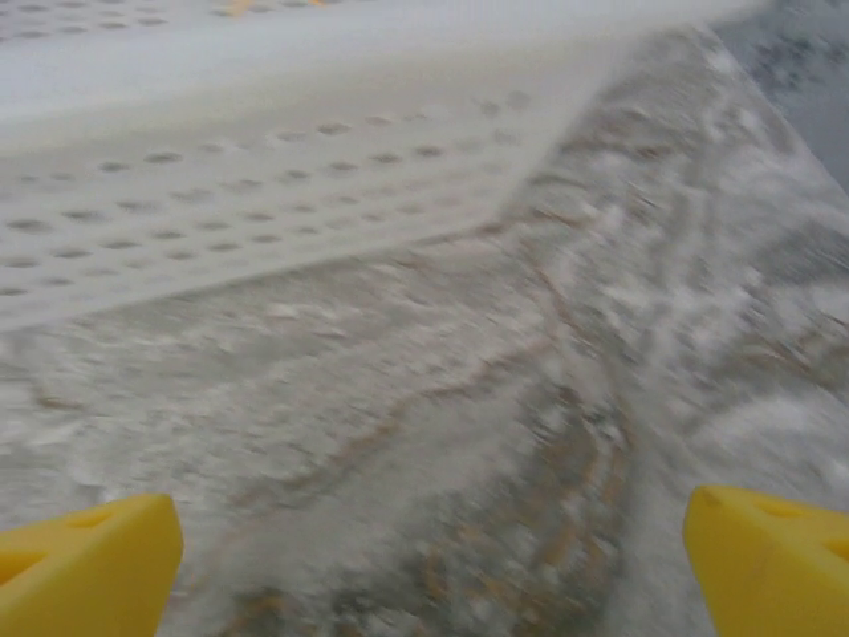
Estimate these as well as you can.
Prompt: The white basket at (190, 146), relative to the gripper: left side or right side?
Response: Left.

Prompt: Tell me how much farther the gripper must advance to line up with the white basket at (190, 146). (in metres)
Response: 0.025 metres.

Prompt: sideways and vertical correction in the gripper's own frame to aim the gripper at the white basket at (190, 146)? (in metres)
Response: Left by 0.042 metres and up by 0.061 metres.

